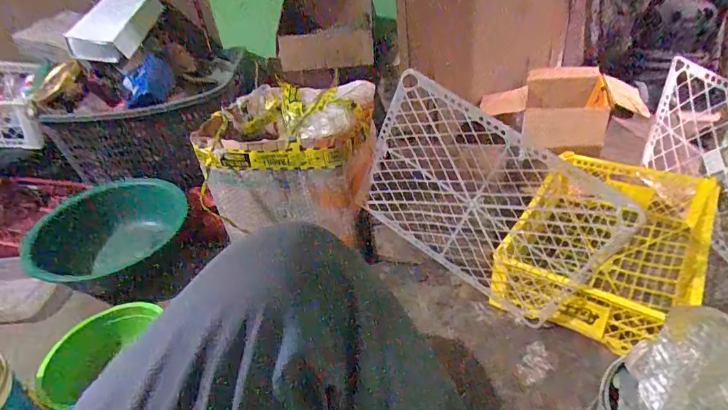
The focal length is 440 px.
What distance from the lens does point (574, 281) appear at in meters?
0.736

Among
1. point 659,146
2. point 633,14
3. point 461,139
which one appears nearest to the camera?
point 461,139

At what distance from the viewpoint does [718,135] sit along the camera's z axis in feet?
2.871

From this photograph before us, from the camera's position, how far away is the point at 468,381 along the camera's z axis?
754 millimetres

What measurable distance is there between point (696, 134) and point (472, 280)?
24.04 inches

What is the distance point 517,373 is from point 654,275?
35.6cm

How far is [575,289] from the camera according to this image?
74.4cm

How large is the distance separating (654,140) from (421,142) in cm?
64.9

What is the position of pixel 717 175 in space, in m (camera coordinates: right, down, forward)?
(0.702, -0.059, 0.867)

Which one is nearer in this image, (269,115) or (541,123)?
(269,115)

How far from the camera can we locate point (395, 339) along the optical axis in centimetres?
85.4

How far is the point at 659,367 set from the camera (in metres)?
0.441

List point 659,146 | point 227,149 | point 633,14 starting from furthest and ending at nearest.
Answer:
point 633,14 → point 659,146 → point 227,149

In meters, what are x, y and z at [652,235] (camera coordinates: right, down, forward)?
(0.633, 0.066, 0.957)

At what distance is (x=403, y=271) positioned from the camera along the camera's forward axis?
95.6cm

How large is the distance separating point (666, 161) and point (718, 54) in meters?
0.632

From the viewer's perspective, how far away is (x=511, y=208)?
74.2 cm

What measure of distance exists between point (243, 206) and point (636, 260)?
0.823 metres

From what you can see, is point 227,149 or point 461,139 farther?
point 227,149

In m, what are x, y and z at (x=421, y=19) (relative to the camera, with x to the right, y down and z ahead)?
(0.141, -0.456, 1.070)

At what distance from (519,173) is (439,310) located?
1.082ft

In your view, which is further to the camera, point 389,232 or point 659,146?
point 659,146

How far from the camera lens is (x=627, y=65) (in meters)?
1.482
